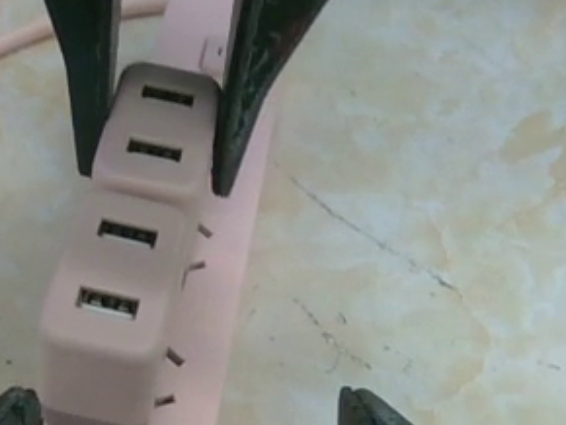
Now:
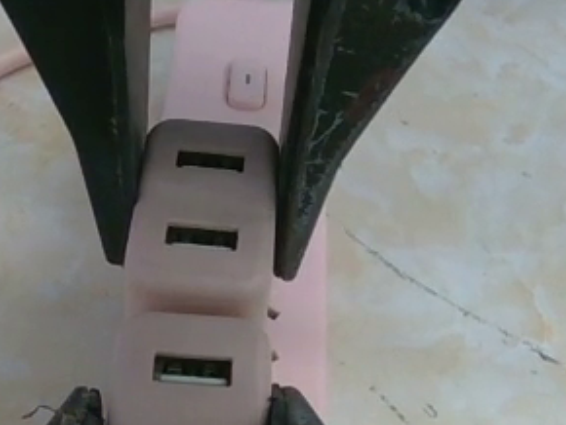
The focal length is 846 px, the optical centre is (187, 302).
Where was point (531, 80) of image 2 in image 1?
[468, 65]
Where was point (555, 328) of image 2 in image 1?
[455, 261]
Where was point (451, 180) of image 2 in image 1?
[386, 142]
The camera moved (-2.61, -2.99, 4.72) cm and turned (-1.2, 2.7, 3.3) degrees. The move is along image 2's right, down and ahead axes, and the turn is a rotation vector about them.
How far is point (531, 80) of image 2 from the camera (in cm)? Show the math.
In image 1: (468, 65)
Lens distortion: small
With the camera's turn undone = (468, 65) rotated by (1.2, -2.7, -3.3) degrees = (412, 35)
Parallax in x = 412 − 531 = -119 px
Pixels from centre = 412 − 187 = 225 px
Depth = (focal length × move right − pixels from centre × move ahead) / parallax = (846 × (-2.61) − 225 × 4.72) / (-119) = (-2208.06 − 1062) / (-119) = -3270.06 / (-119) = 27.5 cm
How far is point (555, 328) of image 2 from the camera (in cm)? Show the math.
In image 1: (455, 261)
Lens distortion: small
With the camera's turn undone = (455, 261) rotated by (1.2, -2.7, -3.3) degrees = (409, 230)
Parallax in x = 409 − 555 = -146 px
Pixels from centre = 409 − 187 = 222 px
Depth = (focal length × move right − pixels from centre × move ahead) / parallax = (846 × (-2.61) − 222 × 4.72) / (-146) = (-2208.06 − 1047.84) / (-146) = -3255.9 / (-146) = 22.3 cm
